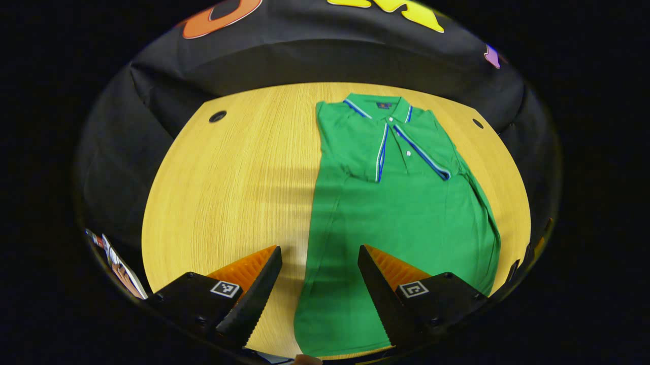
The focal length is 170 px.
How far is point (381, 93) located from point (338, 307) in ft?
1.758

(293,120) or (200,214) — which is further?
(293,120)

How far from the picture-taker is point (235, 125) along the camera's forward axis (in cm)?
31.0

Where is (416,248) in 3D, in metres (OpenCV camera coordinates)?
(0.124, 0.095, 0.177)

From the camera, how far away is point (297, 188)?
0.229 meters

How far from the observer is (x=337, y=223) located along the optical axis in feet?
0.658

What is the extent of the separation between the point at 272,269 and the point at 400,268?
10.3 centimetres

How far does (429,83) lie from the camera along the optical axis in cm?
33.3

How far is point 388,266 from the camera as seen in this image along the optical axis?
10.3 cm

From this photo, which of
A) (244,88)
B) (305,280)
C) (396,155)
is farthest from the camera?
(244,88)

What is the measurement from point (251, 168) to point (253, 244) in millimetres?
139

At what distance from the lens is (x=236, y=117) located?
0.325 metres

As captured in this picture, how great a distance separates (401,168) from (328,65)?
0.352m

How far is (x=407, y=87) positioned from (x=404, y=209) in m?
0.448

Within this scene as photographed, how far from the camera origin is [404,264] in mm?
104

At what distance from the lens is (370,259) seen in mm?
121

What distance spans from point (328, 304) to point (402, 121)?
0.379 metres

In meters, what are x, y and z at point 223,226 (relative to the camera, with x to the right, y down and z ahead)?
(-0.149, 0.069, 0.202)

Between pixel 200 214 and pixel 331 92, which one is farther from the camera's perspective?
pixel 331 92

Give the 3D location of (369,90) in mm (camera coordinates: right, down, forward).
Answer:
(130, -304, 367)

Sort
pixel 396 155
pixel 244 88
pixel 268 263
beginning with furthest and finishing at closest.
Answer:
1. pixel 244 88
2. pixel 396 155
3. pixel 268 263

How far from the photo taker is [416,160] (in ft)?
0.792

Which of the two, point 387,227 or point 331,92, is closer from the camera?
point 387,227
